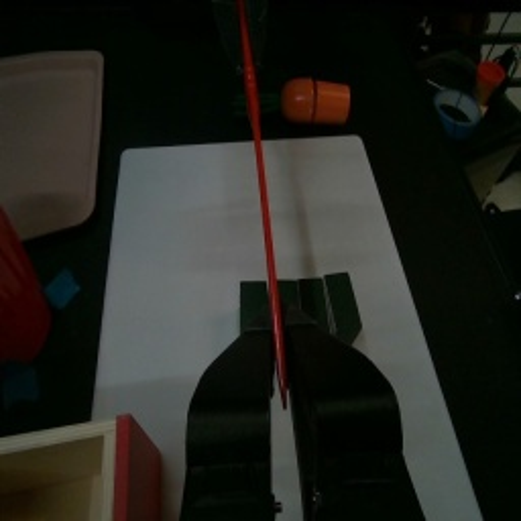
The small orange toy at <316, 96> — real length? Answer in cm. 7.5 cm
